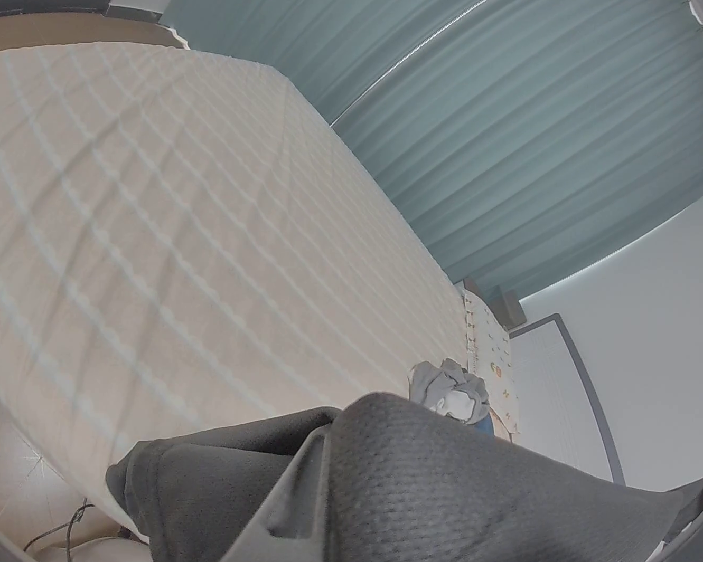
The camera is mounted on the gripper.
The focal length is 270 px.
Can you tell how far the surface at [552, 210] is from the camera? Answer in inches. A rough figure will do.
It's roughly 57 in from the lens.
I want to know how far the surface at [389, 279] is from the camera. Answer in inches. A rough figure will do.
About 35 in from the camera.
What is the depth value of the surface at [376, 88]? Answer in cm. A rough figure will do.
137 cm from the camera.
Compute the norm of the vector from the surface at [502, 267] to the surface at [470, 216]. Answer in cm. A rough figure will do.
roughly 44 cm
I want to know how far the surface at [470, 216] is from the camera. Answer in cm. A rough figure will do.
Depth: 163 cm.
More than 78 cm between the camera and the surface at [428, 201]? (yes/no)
Yes.
